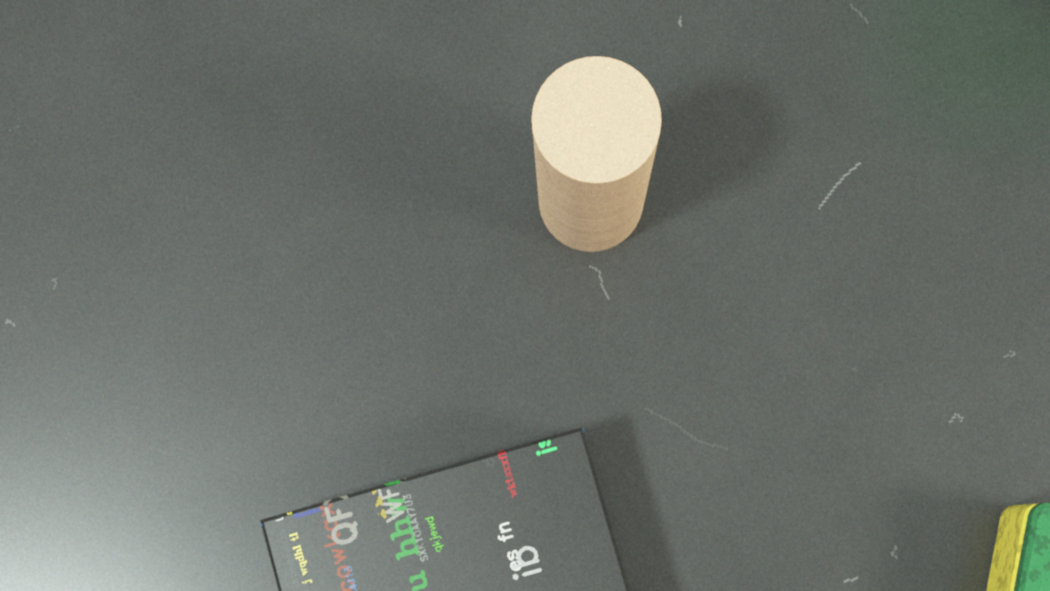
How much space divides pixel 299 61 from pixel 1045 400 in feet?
0.607

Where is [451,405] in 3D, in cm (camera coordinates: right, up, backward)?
(-1.6, -2.5, -40.9)

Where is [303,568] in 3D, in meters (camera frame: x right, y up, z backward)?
(-0.046, -0.056, -0.377)

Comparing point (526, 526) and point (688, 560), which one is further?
point (688, 560)

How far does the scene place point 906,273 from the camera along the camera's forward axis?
1.348ft

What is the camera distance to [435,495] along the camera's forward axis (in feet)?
1.241

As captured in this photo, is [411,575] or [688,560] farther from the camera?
[688,560]

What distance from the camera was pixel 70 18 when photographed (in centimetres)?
42.3

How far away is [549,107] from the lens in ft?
1.102

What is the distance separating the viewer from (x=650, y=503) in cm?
40.5

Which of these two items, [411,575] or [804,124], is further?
[804,124]

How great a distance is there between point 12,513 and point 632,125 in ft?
0.566

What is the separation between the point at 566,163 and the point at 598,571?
0.298ft

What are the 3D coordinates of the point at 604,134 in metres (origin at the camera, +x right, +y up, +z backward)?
(0.015, 0.030, -0.335)

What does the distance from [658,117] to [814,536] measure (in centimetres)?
11.7

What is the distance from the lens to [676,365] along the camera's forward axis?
40.9 cm

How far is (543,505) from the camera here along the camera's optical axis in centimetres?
37.7

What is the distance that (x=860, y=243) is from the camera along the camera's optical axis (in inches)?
16.22

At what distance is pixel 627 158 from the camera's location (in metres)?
0.334

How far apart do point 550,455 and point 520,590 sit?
2.8cm

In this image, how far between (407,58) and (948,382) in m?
0.143
